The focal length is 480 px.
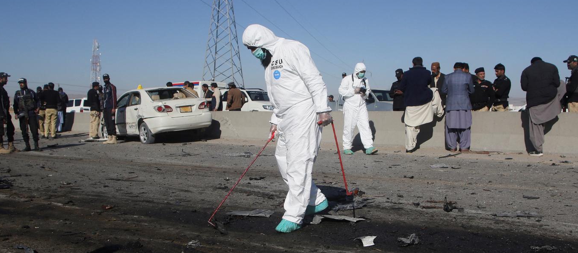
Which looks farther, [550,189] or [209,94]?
[209,94]

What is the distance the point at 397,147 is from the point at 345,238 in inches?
305

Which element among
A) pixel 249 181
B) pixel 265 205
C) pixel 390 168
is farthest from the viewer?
pixel 390 168

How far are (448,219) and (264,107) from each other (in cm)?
1390

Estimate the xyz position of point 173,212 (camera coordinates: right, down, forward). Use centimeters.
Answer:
(-125, 93, 521)

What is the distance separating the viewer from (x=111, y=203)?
5729 millimetres

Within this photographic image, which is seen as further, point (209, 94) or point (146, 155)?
point (209, 94)

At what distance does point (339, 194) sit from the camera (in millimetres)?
6029

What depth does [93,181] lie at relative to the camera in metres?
7.42

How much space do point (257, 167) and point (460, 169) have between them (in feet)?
11.7

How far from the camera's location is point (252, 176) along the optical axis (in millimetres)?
7720

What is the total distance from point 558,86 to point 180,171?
24.4 feet

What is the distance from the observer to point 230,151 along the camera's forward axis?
11676 millimetres

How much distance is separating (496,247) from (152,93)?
11899 millimetres

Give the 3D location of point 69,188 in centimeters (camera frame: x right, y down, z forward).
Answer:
(-313, 88, 685)

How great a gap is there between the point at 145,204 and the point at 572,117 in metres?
8.40

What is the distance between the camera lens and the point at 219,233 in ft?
14.3

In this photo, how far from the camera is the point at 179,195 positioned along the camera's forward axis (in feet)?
20.4

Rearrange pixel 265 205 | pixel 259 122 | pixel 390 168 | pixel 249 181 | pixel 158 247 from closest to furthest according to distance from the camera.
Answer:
1. pixel 158 247
2. pixel 265 205
3. pixel 249 181
4. pixel 390 168
5. pixel 259 122

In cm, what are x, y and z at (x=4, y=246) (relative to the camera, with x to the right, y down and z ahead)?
(-237, 100, 400)

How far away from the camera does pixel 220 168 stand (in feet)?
28.9

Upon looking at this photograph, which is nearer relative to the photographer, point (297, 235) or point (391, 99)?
point (297, 235)

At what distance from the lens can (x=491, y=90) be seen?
38.0 feet
